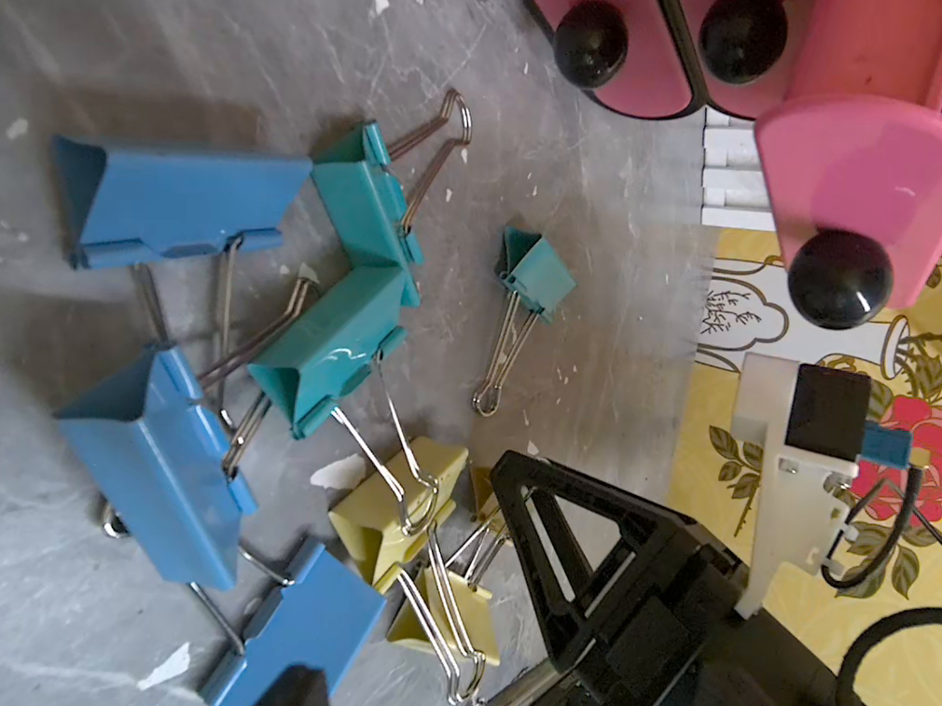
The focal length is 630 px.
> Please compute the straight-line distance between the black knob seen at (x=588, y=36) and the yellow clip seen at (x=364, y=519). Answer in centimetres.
approximately 19.1 cm
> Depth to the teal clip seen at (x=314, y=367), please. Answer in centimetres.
approximately 16.4 cm
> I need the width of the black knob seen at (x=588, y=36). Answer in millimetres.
approximately 29 mm
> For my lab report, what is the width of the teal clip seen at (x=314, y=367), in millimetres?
approximately 26 mm
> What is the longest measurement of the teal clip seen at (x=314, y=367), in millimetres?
approximately 53 mm
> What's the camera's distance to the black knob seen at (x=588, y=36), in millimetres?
approximately 247 mm
